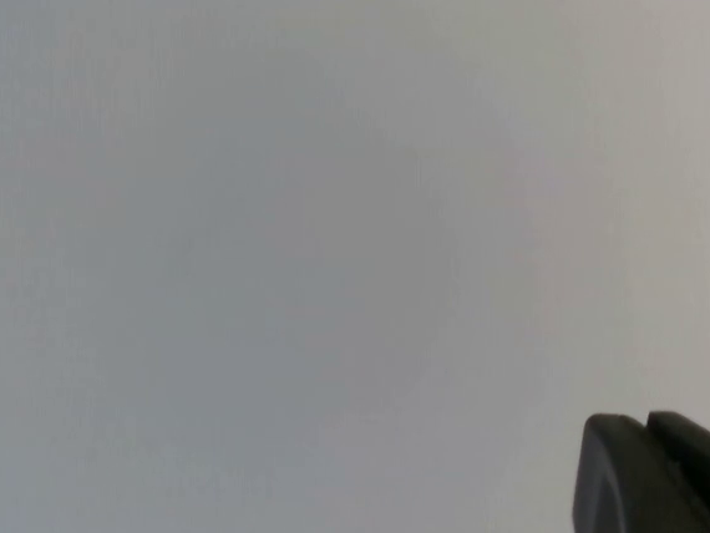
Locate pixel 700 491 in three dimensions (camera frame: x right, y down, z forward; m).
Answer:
(0.040, 0.026, 0.089)

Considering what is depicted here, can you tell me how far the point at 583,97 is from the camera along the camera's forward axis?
321 mm

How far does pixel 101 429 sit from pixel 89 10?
0.177 m

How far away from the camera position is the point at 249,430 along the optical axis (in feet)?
1.073

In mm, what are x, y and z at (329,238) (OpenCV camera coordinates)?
(-11, -12, 321)

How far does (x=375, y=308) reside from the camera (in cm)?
32.4

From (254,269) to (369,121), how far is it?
8.0 cm

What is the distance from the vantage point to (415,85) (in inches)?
12.54

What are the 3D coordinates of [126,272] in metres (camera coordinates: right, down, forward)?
(-0.098, 0.002, 0.321)

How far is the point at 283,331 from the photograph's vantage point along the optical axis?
0.324 meters

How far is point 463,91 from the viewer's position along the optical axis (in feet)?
1.048

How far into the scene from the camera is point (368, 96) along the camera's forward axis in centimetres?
31.8

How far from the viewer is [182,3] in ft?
1.027

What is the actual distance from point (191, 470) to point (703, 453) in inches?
10.51

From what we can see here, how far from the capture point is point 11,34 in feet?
1.021

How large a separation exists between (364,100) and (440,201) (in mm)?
53

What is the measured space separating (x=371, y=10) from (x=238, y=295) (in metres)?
0.132

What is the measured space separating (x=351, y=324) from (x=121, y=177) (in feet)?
0.380
